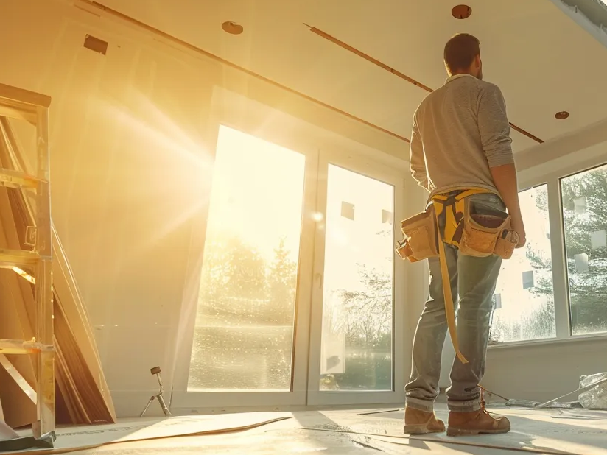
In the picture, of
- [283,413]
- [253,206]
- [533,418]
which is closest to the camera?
[533,418]

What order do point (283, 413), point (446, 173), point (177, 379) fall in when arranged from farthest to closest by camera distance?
point (177, 379) → point (283, 413) → point (446, 173)

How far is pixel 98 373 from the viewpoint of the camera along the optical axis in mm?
2513

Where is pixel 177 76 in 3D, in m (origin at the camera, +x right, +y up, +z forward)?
(-0.71, 0.92, 3.73)

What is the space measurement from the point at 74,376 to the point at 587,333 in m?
3.23

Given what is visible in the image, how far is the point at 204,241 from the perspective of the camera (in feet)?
12.1

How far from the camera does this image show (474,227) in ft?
5.10

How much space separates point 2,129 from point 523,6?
239 centimetres

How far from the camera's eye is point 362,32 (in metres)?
3.27

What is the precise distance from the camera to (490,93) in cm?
169

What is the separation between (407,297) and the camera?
4768mm

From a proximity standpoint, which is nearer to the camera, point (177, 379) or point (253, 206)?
point (177, 379)

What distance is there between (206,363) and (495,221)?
97.9 inches

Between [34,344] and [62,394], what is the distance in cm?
104

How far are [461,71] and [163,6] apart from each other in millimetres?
2010

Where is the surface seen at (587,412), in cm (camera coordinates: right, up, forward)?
(145, -96, 268)

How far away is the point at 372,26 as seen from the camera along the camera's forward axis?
3197 mm

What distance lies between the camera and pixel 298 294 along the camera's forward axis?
4.11 meters

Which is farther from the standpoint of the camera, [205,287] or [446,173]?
[205,287]

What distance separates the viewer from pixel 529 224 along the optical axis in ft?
15.1

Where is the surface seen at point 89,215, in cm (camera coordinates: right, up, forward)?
(-104, 6, 327)

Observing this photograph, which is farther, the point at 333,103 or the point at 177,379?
the point at 333,103

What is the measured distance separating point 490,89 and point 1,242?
1721 mm
